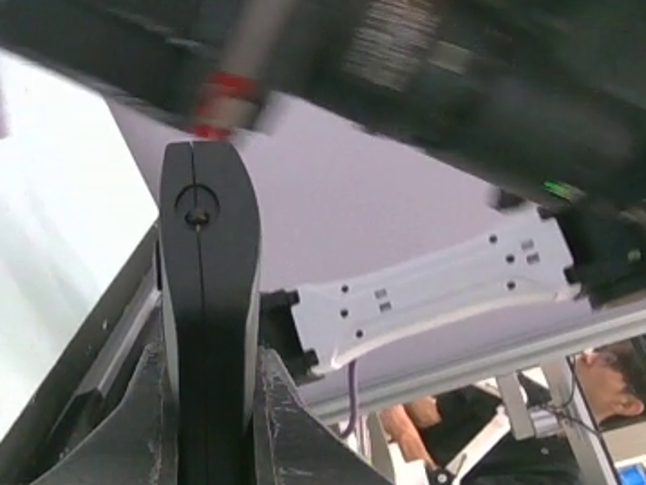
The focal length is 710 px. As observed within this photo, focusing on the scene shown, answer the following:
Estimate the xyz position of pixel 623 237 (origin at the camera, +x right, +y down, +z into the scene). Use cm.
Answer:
(18.9, -0.3, 47.7)

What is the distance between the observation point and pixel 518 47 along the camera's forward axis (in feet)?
0.70

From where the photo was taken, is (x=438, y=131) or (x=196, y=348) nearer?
(x=196, y=348)

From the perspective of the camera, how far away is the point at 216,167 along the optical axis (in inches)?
4.01

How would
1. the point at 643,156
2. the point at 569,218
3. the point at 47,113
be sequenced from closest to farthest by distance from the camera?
the point at 643,156, the point at 569,218, the point at 47,113

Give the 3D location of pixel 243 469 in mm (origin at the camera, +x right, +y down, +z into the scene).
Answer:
(-12, 33, 102)

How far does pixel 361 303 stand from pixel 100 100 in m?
0.39

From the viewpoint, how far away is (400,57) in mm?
209

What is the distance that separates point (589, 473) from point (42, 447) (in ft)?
2.85

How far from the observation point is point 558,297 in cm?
48.8

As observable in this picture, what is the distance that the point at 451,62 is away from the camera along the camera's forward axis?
0.21 meters

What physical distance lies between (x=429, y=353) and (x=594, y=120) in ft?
2.38

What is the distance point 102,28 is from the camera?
0.678 feet

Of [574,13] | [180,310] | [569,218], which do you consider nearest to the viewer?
[180,310]

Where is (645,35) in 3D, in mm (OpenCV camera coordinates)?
(79, -51, 187)

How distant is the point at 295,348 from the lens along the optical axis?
0.52m

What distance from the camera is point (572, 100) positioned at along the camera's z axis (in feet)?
0.72

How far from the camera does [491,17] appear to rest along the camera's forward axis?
213 millimetres

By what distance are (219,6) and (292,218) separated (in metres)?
0.66

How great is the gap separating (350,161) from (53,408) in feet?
1.56

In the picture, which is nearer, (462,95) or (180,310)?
(180,310)

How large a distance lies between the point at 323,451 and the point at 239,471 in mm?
18
